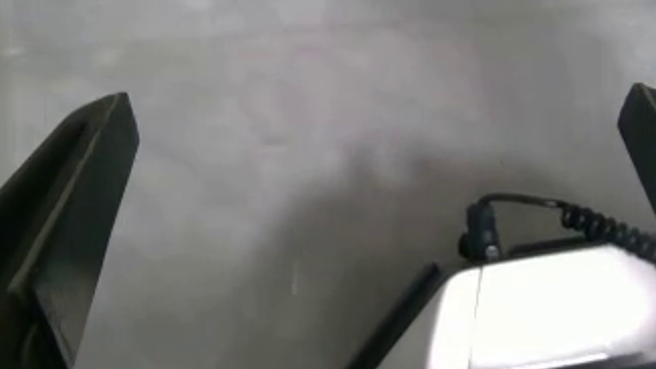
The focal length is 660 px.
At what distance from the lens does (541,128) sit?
30.71 inches

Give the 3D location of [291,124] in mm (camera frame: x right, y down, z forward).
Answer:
(-43, -70, 755)

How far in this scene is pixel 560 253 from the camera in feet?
1.698

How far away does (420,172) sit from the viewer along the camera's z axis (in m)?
0.764

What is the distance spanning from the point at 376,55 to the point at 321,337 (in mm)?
329

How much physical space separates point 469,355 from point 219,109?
0.397m

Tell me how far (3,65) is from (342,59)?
1.239ft

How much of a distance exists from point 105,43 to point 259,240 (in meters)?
0.285

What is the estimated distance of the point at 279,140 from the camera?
2.469ft

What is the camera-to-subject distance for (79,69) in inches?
28.96

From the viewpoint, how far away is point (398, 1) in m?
0.779

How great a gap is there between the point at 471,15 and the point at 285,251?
0.358 m

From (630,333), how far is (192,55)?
1.731 feet

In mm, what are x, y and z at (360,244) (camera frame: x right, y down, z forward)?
(35, 68, 751)

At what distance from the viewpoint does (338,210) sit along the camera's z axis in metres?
0.752

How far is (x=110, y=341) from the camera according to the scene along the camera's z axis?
28.23 inches

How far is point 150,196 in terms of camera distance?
0.733 metres

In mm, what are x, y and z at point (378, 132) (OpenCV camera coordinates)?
(57, -61, 763)
